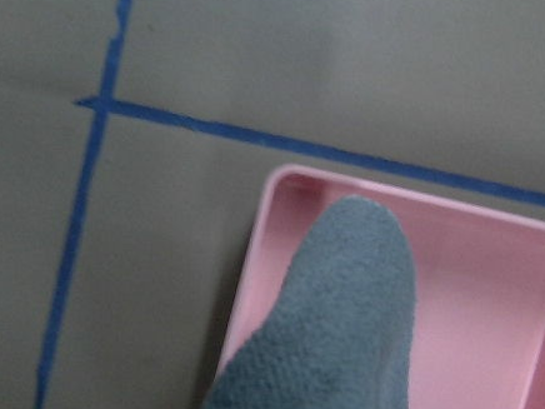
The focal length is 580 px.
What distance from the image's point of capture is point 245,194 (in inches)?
16.07

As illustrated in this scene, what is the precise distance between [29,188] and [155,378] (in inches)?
6.31

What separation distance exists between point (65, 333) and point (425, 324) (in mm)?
259

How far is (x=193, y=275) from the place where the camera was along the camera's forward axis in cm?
41.0

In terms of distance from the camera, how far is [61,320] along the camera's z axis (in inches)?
16.01

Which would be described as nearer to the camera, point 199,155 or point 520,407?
point 199,155

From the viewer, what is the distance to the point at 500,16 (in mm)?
413

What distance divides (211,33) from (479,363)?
0.31 m

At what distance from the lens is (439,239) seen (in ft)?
1.38

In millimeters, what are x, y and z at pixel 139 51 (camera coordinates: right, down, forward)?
(-91, -105, 398)

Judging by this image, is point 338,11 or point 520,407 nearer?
point 338,11

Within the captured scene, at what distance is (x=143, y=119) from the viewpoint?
1.314 ft

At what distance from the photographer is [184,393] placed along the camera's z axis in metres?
0.41

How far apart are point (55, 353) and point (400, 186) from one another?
0.27 metres

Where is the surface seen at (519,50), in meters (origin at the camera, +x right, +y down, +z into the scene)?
(0.177, -0.110, 0.415)

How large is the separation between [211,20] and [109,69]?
0.08 m

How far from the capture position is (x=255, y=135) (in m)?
0.41

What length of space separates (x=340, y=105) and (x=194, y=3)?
123 millimetres

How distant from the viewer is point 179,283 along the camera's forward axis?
0.41m

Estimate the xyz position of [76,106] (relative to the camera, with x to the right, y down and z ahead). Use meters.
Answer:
(-0.134, -0.067, 0.397)
